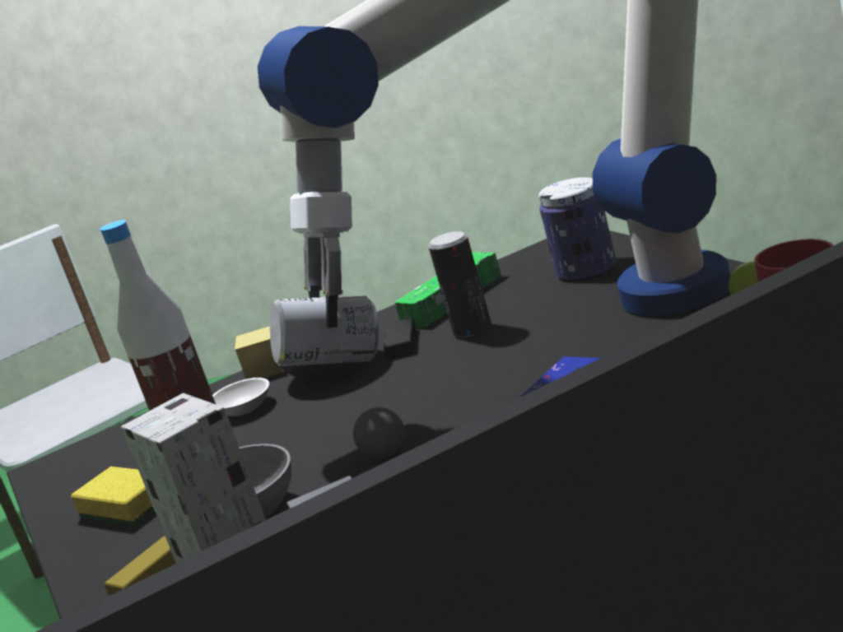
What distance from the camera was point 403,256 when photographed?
12.743 ft

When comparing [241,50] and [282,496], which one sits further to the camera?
[241,50]

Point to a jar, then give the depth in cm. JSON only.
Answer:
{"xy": [576, 230], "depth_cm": 158.0}

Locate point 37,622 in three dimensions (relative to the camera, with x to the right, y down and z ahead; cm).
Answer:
(-94.9, 75.8, 287.6)

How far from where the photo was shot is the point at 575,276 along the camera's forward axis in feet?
5.27

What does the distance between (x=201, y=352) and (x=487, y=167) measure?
48.20 inches

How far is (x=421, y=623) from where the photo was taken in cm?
70.6

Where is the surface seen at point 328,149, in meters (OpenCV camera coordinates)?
(-0.102, -0.182, 1.268)

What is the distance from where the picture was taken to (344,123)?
1.25 meters

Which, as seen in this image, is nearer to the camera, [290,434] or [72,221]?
[290,434]

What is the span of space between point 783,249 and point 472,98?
8.128 ft

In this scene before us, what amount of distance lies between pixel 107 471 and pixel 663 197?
2.389 ft

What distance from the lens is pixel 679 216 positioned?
1.38 m

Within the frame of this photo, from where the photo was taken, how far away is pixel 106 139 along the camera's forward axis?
3.86 meters

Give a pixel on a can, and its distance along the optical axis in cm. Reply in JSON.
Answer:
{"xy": [459, 285], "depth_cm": 149.9}

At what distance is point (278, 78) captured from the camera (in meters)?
1.24

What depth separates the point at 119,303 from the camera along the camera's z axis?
1.33 metres

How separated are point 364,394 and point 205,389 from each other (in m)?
0.20

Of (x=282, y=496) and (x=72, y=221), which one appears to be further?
(x=72, y=221)
